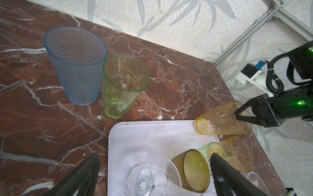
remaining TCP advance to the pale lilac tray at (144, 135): 15.9 cm
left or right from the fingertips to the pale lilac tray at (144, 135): Left
